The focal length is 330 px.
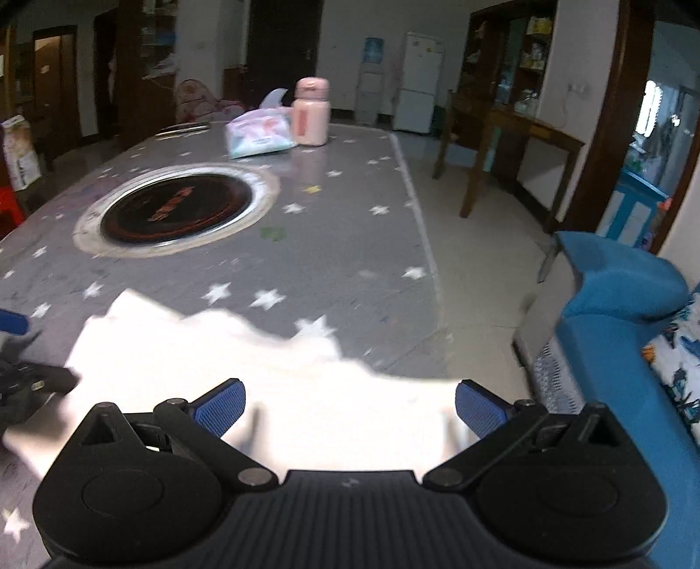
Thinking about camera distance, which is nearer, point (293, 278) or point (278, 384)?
point (278, 384)

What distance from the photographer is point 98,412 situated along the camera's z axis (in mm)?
69

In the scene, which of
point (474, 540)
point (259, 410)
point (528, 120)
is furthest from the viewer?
point (528, 120)

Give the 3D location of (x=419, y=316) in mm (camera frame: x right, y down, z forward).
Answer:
(59, 12, 274)

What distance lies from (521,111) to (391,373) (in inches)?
103.79

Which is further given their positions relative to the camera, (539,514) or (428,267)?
(428,267)

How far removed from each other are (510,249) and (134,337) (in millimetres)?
2003

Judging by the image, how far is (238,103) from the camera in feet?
9.448

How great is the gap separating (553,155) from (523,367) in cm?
182.6

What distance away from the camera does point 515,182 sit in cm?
254.7

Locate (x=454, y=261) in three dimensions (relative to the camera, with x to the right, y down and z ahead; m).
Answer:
(0.540, -0.210, 1.603)

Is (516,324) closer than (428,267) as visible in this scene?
No

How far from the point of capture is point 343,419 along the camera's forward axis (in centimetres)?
17.1

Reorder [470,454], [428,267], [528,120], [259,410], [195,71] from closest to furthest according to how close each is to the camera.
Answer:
[470,454], [259,410], [428,267], [528,120], [195,71]

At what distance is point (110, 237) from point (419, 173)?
264.9 cm

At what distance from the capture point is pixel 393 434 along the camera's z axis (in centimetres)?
16.6

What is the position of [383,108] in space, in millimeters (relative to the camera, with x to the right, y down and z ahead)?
(467, -2692, 3922)

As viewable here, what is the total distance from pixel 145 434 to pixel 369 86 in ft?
15.539

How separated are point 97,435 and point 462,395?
133 mm

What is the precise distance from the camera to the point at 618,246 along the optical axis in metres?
0.778

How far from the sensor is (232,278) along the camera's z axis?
0.285 meters

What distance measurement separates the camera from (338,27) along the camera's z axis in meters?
3.270

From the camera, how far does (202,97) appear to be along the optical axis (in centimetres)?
308.2
